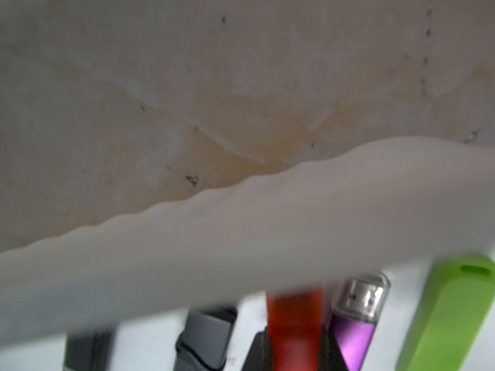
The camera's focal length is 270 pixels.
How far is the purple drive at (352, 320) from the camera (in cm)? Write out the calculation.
True span ≈ 1.7 cm
Opposite edges: (331, 313), (375, 329)
Apparent span = √((375 - 331)² + (329 - 313)²) = 47 px
Depth = focal length · true span / apparent span = 270 · 1.7 / 47 = 9.8 cm
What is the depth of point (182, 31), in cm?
7.6
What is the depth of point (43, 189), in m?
0.095
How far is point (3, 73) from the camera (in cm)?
8.3
